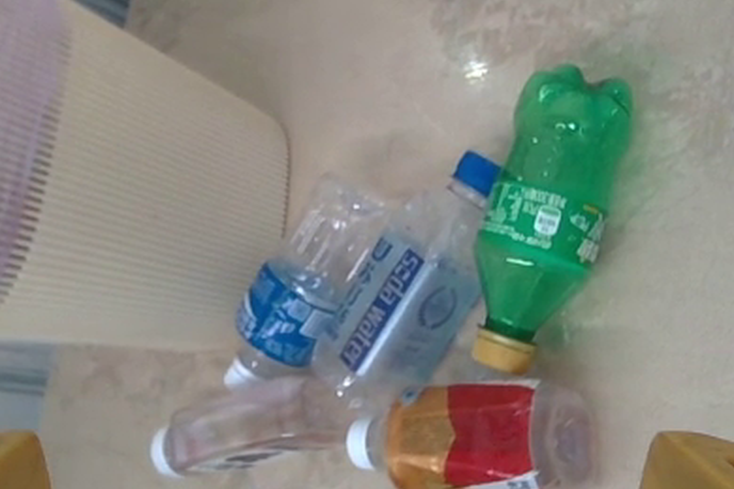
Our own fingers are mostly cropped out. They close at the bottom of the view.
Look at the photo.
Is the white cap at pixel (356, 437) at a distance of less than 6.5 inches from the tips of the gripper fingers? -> no
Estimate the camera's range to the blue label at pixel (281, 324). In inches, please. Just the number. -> 18.4
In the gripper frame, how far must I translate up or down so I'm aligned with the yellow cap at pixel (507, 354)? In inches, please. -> 6.6 down
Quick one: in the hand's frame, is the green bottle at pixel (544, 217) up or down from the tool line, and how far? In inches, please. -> 3.9 down
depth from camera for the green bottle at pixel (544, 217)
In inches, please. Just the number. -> 14.3
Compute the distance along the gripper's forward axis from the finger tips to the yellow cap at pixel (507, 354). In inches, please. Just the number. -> 9.1
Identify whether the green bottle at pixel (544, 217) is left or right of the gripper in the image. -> right
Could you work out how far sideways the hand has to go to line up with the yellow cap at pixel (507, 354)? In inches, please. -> 3.2 right
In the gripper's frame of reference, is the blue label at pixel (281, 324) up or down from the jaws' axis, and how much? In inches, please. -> 8.2 down
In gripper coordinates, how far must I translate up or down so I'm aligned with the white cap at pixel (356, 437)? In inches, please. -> 9.4 down
